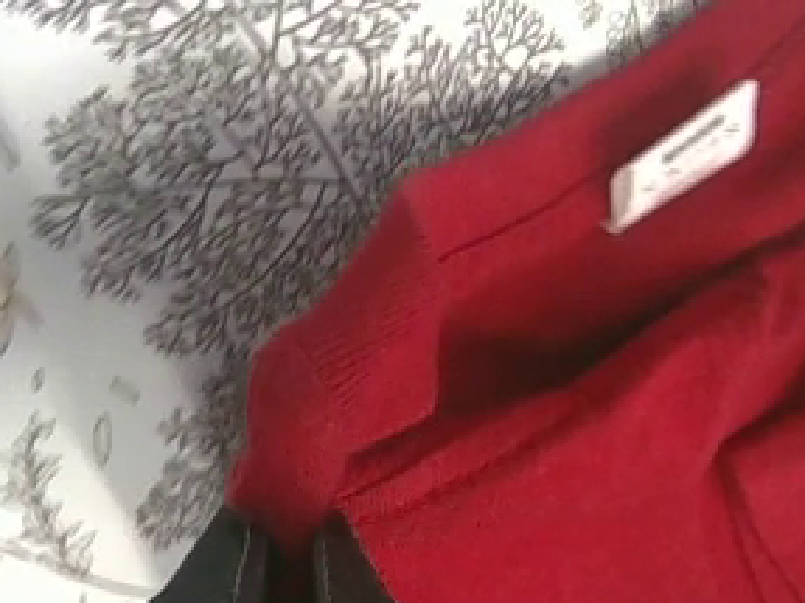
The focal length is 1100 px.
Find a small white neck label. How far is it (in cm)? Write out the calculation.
Position in the image: (685, 158)
Edges: (609, 213), (756, 108)
Size in pixels = √((756 − 609)² + (213 − 108)²) = 181 px
True size ≈ 2.7 cm
Distance from the camera = focal length × true size ÷ size in pixels = 1100 × 2.7 ÷ 181 = 16.4 cm
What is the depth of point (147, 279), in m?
0.168
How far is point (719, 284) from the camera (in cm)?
17.1
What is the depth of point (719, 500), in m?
0.193
